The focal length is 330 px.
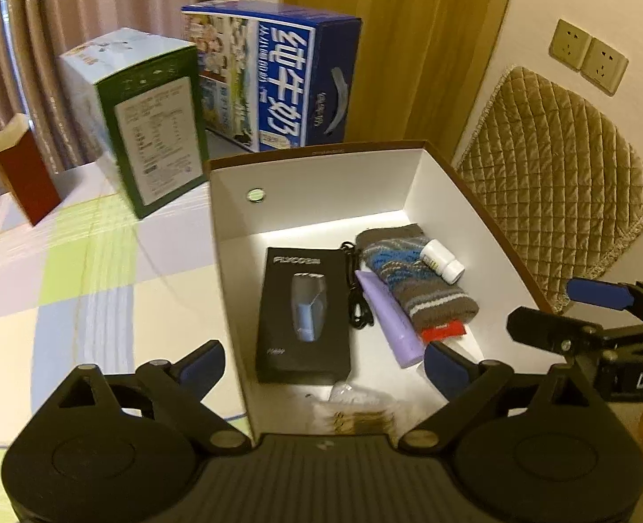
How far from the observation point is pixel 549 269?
1.786 feet

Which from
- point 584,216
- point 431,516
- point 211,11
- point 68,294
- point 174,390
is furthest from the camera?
point 584,216

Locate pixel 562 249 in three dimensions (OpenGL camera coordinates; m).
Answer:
(0.460, 0.023, -0.513)

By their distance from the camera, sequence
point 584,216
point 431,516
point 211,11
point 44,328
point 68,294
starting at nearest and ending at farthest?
point 431,516
point 44,328
point 68,294
point 211,11
point 584,216

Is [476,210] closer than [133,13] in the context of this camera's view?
Yes

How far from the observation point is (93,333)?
29.3 centimetres

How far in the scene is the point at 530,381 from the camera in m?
0.078

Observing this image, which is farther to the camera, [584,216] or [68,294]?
[584,216]

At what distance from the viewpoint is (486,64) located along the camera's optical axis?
0.609 m

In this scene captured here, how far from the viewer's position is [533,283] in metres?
0.244

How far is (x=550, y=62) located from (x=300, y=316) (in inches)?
27.11

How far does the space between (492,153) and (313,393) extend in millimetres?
620

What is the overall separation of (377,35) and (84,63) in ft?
1.542

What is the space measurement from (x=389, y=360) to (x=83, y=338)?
0.330m

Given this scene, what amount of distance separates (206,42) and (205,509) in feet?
1.730

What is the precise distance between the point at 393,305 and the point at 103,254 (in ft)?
1.158

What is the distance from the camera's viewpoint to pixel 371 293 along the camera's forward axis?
33.1 cm

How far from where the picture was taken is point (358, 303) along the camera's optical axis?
335 mm

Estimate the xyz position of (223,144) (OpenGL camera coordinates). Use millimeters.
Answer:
(-162, 193, -507)

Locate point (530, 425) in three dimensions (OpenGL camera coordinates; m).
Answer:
(0.046, -0.036, -0.056)

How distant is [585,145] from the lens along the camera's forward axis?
0.425 metres

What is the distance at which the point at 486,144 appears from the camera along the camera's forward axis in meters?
0.631
